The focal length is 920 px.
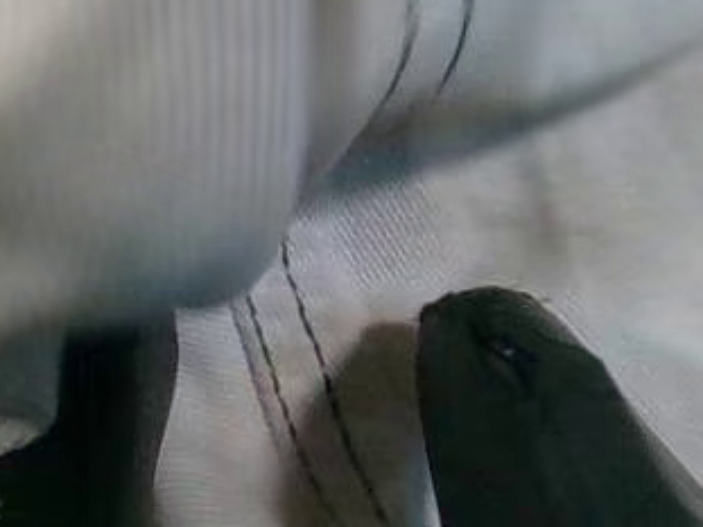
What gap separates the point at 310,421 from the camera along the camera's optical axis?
0.104 m

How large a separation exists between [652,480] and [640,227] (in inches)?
2.05

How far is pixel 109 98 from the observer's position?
0.053 meters

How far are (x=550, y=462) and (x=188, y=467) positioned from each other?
4.4 centimetres

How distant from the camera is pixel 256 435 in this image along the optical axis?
10.3 cm

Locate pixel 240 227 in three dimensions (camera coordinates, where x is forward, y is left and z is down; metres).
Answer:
(0.060, 0.007, -0.002)

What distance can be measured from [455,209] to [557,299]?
1.6cm

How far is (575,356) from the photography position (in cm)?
8.4

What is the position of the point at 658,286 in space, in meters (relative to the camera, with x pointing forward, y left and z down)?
(0.116, -0.036, 0.003)

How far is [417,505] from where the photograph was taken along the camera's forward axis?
10.2cm

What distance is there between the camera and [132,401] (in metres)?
0.067

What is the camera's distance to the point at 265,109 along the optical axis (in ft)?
0.186

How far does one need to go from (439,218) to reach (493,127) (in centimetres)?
1.2

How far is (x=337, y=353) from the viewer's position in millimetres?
106

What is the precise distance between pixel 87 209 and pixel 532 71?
0.215ft

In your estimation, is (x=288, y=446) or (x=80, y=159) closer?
(x=80, y=159)

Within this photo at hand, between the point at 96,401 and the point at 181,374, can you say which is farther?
the point at 181,374

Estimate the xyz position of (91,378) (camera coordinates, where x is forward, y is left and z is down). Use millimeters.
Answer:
(66, 19, 9)

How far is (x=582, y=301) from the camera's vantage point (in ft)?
0.373

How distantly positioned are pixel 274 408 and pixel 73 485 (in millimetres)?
46
